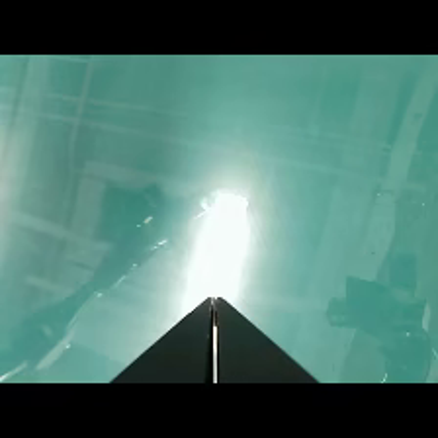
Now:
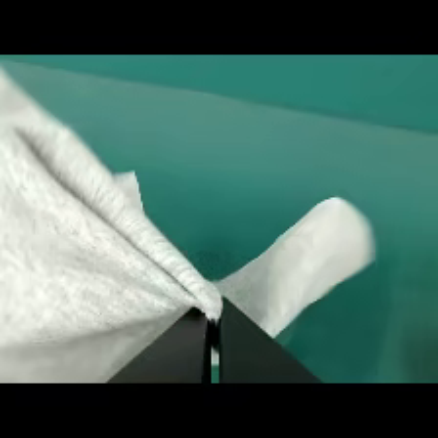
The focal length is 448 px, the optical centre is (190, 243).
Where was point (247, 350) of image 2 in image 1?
on the gripper
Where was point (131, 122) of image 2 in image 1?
out of view
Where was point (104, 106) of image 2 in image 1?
out of view
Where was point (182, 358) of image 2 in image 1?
on the gripper
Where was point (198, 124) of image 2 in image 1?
out of view
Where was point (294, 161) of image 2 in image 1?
out of view
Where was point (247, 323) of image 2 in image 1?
on the gripper
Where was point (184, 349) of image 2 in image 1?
on the gripper
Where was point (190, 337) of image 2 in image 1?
on the gripper
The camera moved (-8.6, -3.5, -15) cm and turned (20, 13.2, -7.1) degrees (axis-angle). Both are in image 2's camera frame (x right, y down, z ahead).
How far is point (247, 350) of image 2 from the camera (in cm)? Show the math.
Match in image 1: it moves with the camera, so can't triangulate
Estimated depth ≈ 12.1 cm
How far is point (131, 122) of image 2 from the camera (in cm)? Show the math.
Match in image 1: out of view, so can't triangulate
Estimated depth ≈ 67.6 cm
